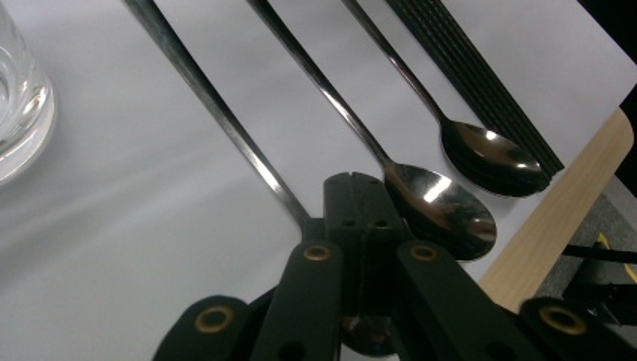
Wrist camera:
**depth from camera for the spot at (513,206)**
About 16.7cm

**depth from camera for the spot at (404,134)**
About 15.9cm

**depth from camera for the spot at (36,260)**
About 9.8cm

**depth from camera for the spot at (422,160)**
About 15.8cm

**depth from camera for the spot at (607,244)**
About 127.6cm

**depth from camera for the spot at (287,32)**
About 15.7cm

